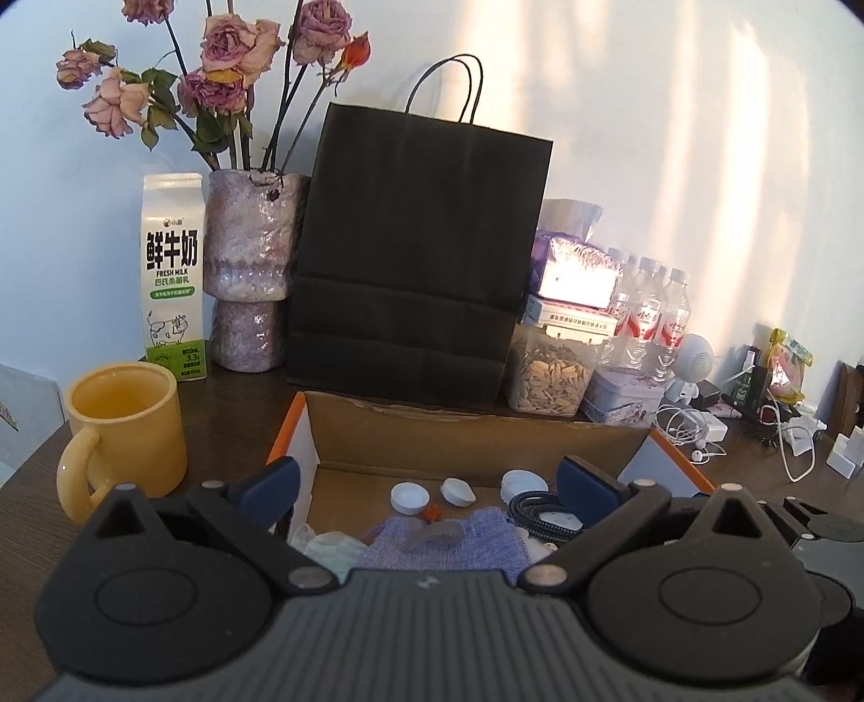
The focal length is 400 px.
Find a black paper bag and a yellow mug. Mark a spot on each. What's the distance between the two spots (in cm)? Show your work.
Black paper bag: at (421, 260), depth ≈ 43.2 cm
Yellow mug: at (124, 427), depth ≈ 20.8 cm
Difference across the image ≈ 24.6 cm
Depth difference = 43.2 − 20.8 = 22.4 cm
Total distance = √(difference across the image² + depth difference²) = √(24.6² + 22.4²) = 33.3 cm
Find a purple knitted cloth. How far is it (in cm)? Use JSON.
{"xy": [459, 546], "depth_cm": 23.2}
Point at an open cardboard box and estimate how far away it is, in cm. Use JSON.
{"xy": [475, 432], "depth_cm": 33.0}
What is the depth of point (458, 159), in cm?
39.6
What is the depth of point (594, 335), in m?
0.448
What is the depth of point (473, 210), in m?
0.413
